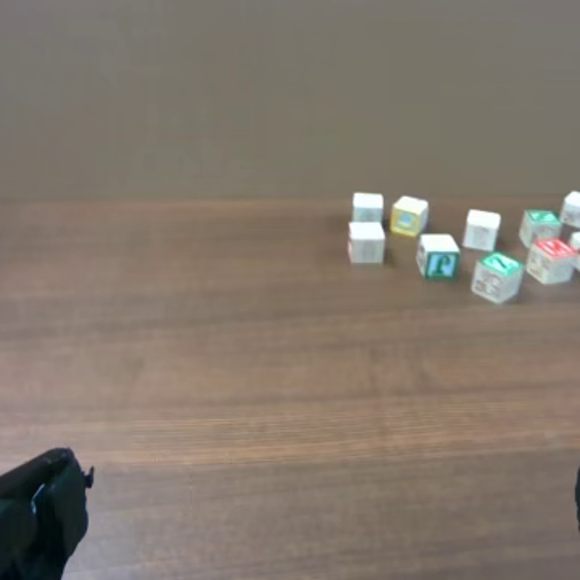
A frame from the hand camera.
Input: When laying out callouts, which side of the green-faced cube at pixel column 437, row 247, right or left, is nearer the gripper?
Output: left
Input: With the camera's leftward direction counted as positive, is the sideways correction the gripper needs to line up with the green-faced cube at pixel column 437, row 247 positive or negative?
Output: negative
